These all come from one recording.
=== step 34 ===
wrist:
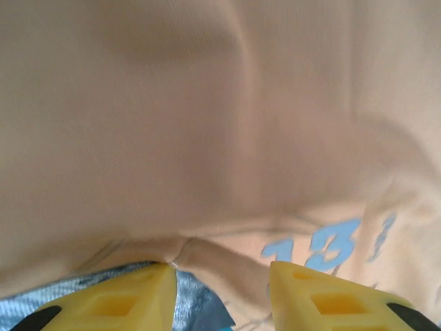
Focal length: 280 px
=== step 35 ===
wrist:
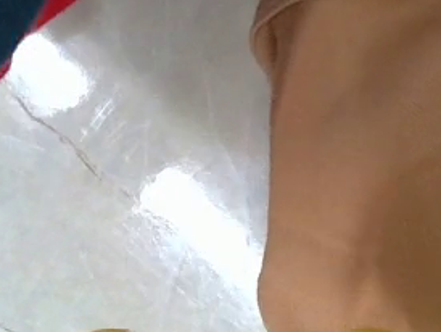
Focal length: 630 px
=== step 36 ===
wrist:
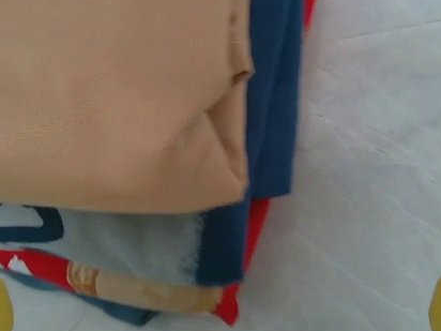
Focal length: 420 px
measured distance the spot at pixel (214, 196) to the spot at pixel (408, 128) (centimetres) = 11.8
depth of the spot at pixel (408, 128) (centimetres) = 18.8
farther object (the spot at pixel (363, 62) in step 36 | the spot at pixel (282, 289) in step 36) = spot at pixel (363, 62) in step 36
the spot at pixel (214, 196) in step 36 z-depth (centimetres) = 11.1
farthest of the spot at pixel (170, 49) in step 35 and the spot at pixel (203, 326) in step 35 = spot at pixel (203, 326) in step 35
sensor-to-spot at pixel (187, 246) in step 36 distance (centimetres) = 13.0
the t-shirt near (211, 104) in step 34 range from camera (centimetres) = 6.9
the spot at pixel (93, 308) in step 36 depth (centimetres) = 18.4
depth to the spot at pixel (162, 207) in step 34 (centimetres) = 7.7
